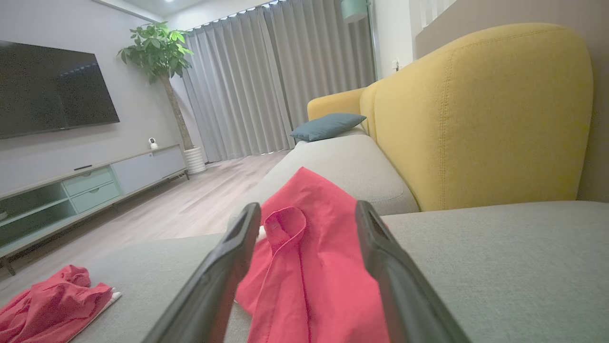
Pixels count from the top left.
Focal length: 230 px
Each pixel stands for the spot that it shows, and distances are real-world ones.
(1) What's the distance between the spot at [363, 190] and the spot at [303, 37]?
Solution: ~348 cm.
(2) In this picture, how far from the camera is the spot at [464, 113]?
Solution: ~46 cm.
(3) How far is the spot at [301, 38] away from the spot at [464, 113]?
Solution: ~356 cm.
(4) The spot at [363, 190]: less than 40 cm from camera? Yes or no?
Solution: No.
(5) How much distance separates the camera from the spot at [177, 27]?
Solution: ~354 cm.
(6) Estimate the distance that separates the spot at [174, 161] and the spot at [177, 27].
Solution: ~226 cm.
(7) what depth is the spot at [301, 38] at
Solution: ~335 cm.
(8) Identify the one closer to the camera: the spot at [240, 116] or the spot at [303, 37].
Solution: The spot at [303, 37].
